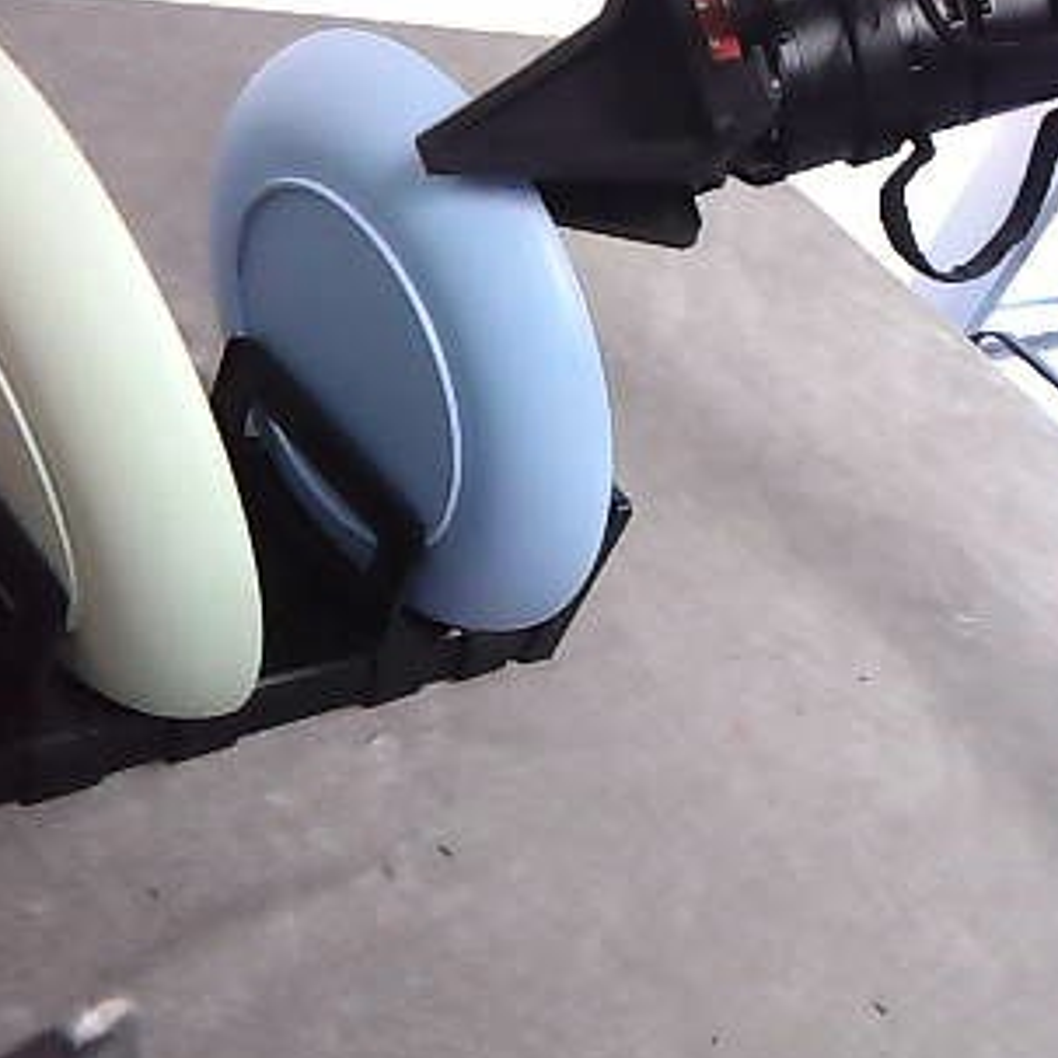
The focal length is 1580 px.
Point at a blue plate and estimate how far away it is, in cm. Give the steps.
Position in the image: (420, 302)
Opposite edges: (258, 76), (588, 573)
Span in the image = sqrt((588 - 258)^2 + (573 - 76)^2) = 597 px
Actual span: about 18.1 cm
Distance = focal length * actual span / span in the image = 1580 * 18.1 / 597 = 47.9 cm
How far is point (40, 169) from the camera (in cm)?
34.8
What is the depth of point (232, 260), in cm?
54.7
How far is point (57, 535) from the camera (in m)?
0.395
